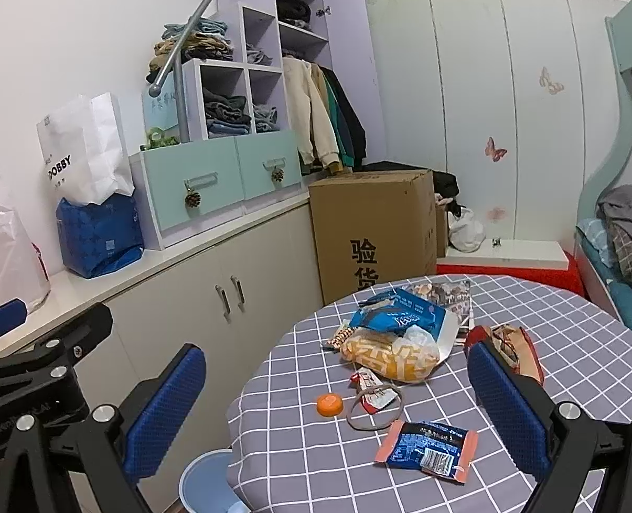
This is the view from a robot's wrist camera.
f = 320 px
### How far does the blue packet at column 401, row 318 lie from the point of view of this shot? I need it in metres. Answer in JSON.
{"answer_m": 0.386}

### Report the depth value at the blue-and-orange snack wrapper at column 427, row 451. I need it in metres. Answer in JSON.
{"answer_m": 0.244}

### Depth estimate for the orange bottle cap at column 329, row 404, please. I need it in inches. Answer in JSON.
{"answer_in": 13.3}

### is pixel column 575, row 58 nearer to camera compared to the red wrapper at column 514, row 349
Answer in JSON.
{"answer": false}

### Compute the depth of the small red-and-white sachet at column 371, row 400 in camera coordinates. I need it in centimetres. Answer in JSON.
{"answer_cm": 34.4}

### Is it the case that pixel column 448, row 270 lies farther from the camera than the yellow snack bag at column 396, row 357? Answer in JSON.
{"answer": true}

